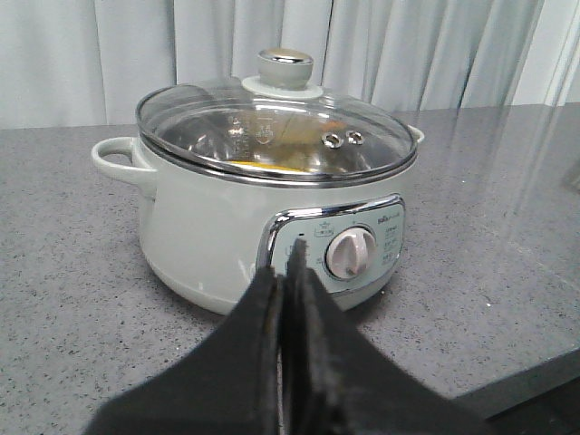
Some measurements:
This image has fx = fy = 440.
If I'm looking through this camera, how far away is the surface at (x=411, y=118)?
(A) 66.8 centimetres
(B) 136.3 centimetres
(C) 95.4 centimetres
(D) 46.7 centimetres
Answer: (C) 95.4 centimetres
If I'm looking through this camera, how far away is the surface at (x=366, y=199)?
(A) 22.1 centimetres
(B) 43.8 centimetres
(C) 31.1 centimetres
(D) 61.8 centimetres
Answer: (C) 31.1 centimetres
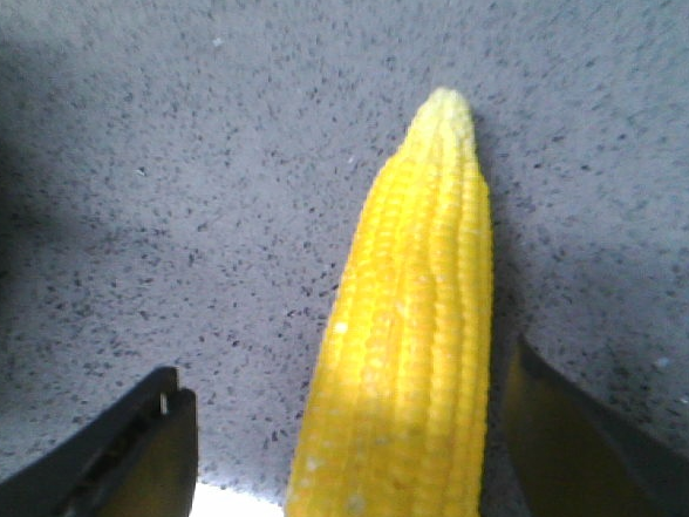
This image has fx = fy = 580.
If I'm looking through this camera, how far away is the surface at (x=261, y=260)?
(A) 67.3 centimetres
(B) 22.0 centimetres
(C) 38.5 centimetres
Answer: (B) 22.0 centimetres
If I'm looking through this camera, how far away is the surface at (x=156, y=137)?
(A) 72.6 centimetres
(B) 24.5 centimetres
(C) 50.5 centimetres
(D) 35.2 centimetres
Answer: (B) 24.5 centimetres
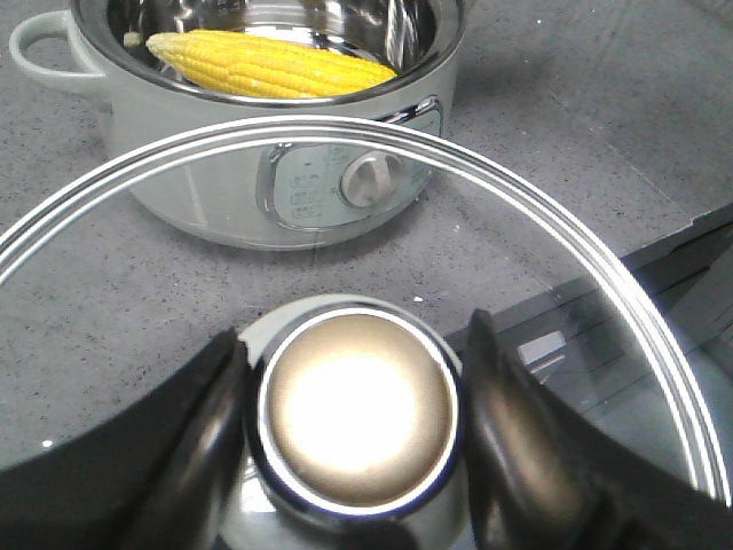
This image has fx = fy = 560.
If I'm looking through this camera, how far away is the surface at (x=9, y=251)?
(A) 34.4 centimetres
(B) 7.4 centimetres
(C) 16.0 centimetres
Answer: (C) 16.0 centimetres
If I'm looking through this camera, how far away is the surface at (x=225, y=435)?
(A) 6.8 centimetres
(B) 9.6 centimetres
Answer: (B) 9.6 centimetres
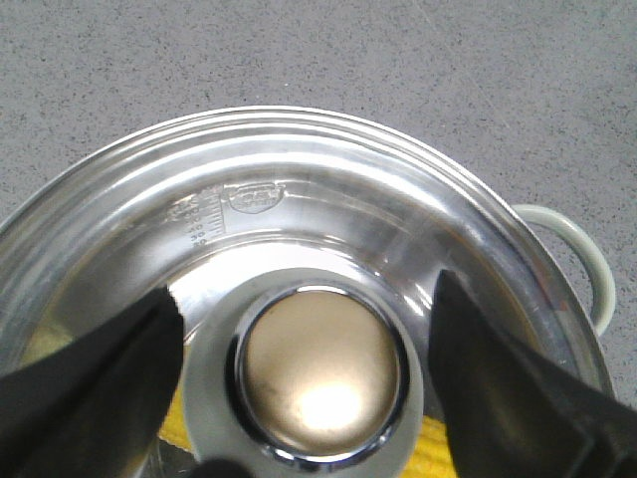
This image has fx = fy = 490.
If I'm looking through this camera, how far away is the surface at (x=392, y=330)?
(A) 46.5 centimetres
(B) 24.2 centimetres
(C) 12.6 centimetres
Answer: (C) 12.6 centimetres
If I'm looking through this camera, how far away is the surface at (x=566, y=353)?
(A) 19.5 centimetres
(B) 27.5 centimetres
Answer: (A) 19.5 centimetres
